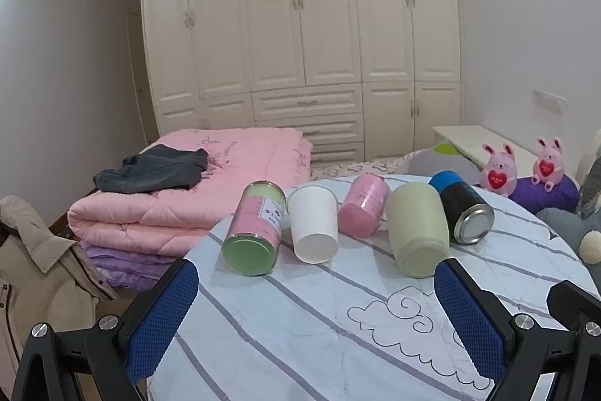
<question>Whats the length of the white paper cup @ x=311, y=206
[a] 24 mm
[b] 50 mm
[c] 214 mm
[d] 103 mm</question>
<answer>[d] 103 mm</answer>
<question>What gripper opening do I need for the white paper cup @ x=311, y=206?
[a] 116 mm
[b] 40 mm
[c] 81 mm
[d] 57 mm</question>
<answer>[d] 57 mm</answer>
<question>Not the pixel distance, the real one: how far is the pink cup @ x=360, y=213 from the pink quilt @ x=166, y=221?
[a] 169 mm
[b] 349 mm
[c] 723 mm
[d] 1497 mm</question>
<answer>[c] 723 mm</answer>
<question>The black-and-blue can @ x=468, y=215 — depth?
[a] 567 mm
[b] 321 mm</question>
<answer>[b] 321 mm</answer>
